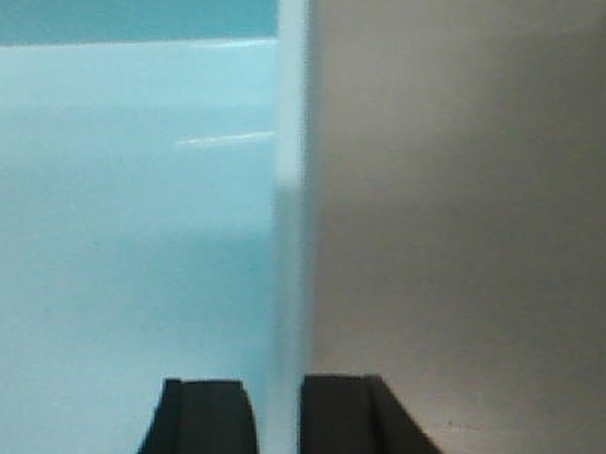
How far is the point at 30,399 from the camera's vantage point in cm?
23.0

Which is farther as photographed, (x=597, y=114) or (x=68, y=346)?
(x=597, y=114)

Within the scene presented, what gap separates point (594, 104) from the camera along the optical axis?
168.3 centimetres

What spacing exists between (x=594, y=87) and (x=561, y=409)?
2.583 ft

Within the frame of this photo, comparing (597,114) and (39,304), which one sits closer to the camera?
(39,304)

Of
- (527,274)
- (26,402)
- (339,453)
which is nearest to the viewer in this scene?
(339,453)

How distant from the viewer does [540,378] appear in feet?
4.32

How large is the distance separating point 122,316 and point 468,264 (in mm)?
1279

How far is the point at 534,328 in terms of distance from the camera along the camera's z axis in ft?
4.50

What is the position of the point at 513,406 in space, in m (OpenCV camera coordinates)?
(0.358, 0.307, 1.287)

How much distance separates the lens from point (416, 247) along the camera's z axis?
148.6 cm

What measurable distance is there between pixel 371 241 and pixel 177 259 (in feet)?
4.17

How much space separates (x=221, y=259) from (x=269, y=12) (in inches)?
3.37

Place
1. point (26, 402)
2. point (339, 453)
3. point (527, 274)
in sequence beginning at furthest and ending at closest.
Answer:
point (527, 274)
point (26, 402)
point (339, 453)

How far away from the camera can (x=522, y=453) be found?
1.25 m

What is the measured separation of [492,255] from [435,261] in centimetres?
11.0

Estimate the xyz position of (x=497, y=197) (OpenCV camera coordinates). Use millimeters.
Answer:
(397, -61, 1548)

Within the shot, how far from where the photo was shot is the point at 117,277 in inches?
9.26

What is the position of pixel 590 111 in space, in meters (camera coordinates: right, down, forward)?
(0.628, -0.254, 1.671)

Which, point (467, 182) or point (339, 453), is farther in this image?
point (467, 182)

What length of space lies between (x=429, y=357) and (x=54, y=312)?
3.879 feet

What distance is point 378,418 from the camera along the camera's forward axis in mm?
100

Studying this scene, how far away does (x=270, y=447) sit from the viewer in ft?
0.37
